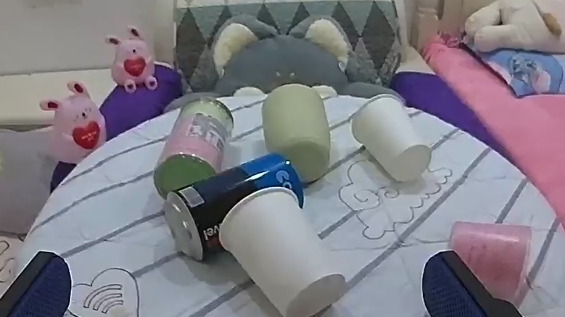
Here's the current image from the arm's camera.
Input: Tap the pink cup at (x=493, y=250) on its side farthest from the blue can at (x=197, y=209). Does it scoot left or right as the camera sees it?
Output: left
Input: Which of the blue can at (x=197, y=209) or the green cup at (x=293, y=115) would a right-to-left scan of the image pass over second?
Output: the blue can
Input: If this photo were mirrored by mistake, on which side of the green cup at (x=293, y=115) would the pink cup at (x=493, y=250) appear, left or right?
Output: left
Input: If the two were slid sideways, each keeping its distance from the camera, until they overlapped in the picture, which of the pink cup at (x=493, y=250) or the green cup at (x=293, y=115) would be on top?
Output: the pink cup
